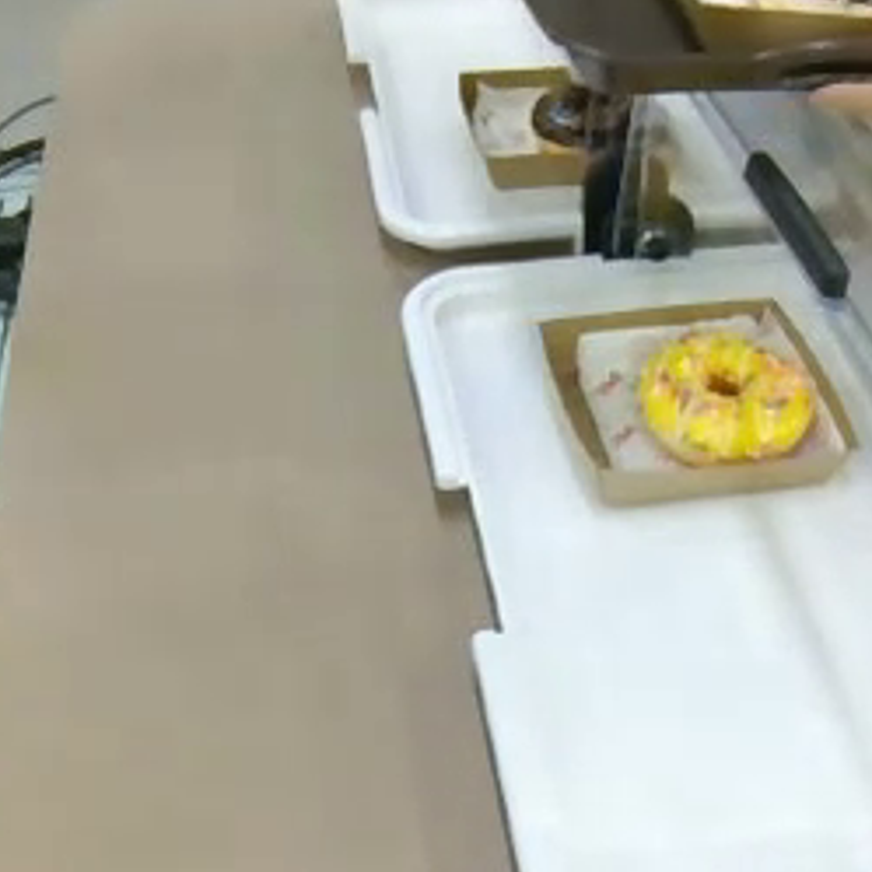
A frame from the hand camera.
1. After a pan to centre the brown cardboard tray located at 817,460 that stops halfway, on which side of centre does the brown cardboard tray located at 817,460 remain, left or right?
Right.
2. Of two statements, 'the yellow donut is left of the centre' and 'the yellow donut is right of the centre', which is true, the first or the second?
The second.
